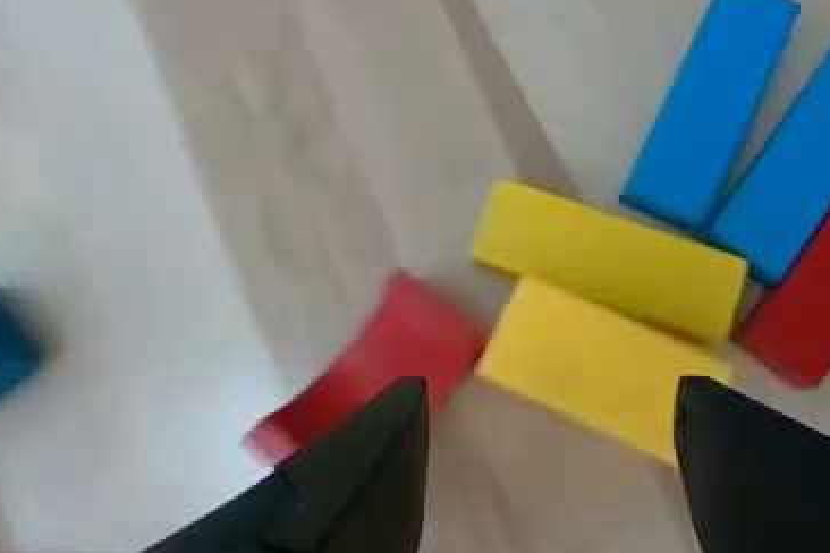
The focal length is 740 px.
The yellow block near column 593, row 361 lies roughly 3.1 in from the fingertips.
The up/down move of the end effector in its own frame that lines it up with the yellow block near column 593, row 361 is 1.0 in down.
